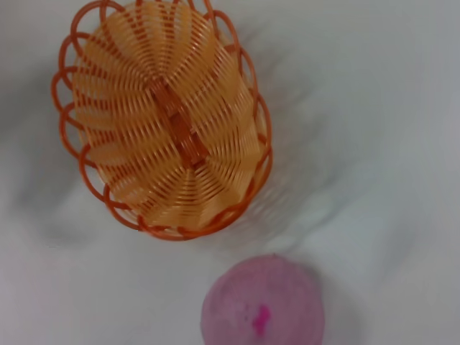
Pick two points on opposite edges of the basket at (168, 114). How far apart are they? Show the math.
Physical size ≈ 12.0 cm
Edges: (61, 137), (259, 95)
Size in pixels = √((259 - 61)² + (137 - 95)²) = 202 px
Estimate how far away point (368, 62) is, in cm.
28.0
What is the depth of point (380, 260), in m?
0.247
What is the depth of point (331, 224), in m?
0.258
